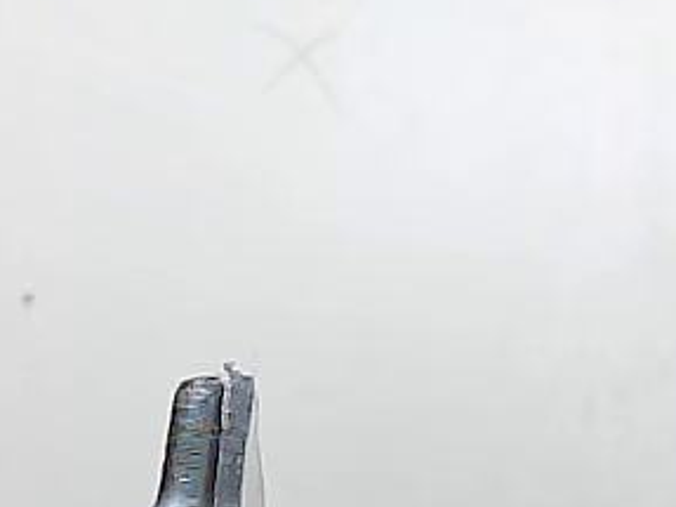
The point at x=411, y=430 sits 31.4 centimetres from the camera.
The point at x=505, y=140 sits 33.6 centimetres from the camera.
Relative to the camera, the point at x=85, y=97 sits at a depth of 33.6 centimetres.
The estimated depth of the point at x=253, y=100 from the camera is 33.7 centimetres.
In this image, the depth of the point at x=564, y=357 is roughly 32.0 centimetres.
